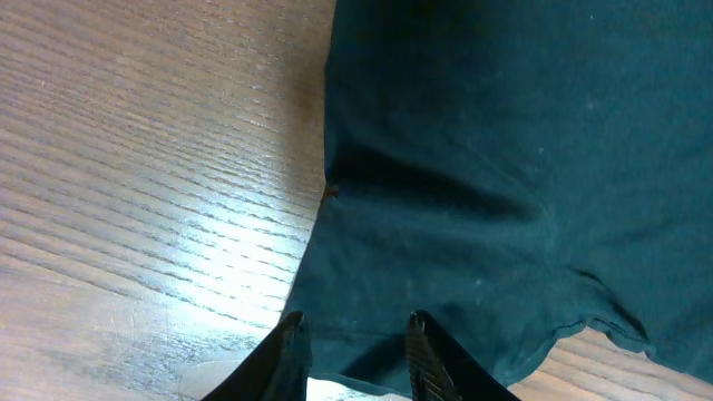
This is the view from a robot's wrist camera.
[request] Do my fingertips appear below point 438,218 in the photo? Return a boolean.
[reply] true
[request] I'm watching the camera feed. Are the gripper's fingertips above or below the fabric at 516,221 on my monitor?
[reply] below
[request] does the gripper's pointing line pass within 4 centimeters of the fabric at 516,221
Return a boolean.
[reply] false
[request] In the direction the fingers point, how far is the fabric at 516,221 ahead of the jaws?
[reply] approximately 8.6 centimeters
